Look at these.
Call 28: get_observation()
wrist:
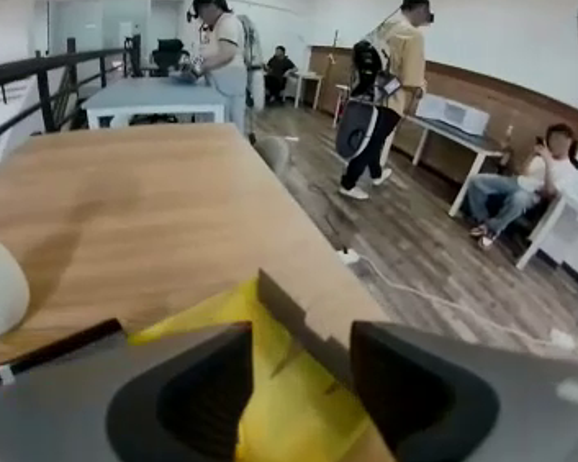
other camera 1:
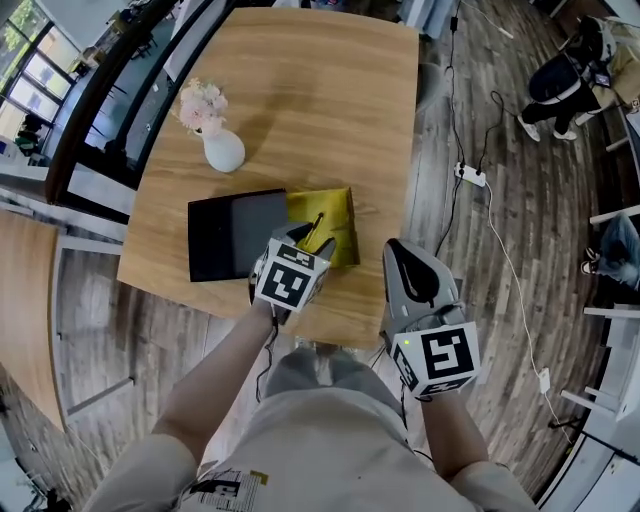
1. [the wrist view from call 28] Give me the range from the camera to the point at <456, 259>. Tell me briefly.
1.77 meters, roughly.
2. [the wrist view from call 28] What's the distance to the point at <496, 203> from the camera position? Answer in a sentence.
It's roughly 1.93 meters from the lens.
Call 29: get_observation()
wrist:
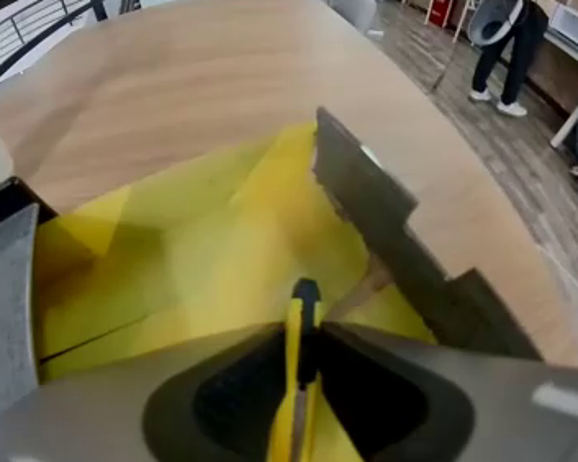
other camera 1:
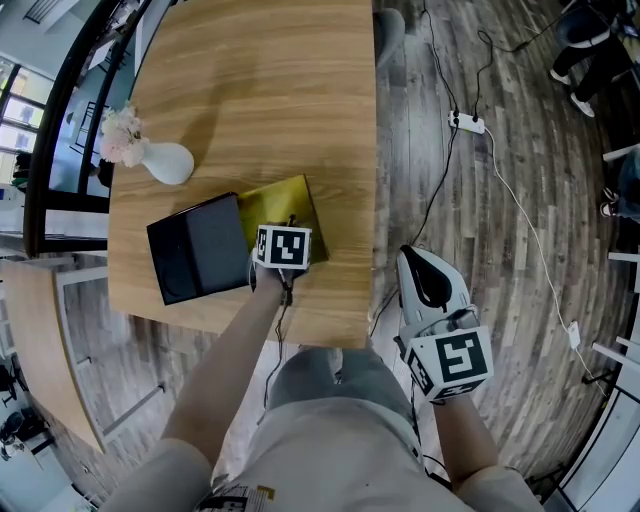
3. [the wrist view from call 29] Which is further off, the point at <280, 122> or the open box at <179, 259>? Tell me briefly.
The point at <280, 122>.
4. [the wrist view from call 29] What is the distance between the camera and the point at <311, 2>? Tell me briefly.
0.46 meters from the camera.
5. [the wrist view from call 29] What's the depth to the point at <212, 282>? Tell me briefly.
0.14 meters, roughly.
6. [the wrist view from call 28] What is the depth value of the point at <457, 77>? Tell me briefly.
2.40 meters or so.
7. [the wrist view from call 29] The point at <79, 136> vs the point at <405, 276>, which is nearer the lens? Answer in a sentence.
That would be the point at <405, 276>.
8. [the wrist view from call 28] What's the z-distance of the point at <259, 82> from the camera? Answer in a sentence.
I'd estimate 1.93 meters.
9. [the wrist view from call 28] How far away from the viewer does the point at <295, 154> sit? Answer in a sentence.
I'd estimate 2.82 meters.
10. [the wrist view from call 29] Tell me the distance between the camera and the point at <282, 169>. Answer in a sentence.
Its depth is about 0.16 meters.
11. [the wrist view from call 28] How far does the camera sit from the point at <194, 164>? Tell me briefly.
Close to 0.61 meters.
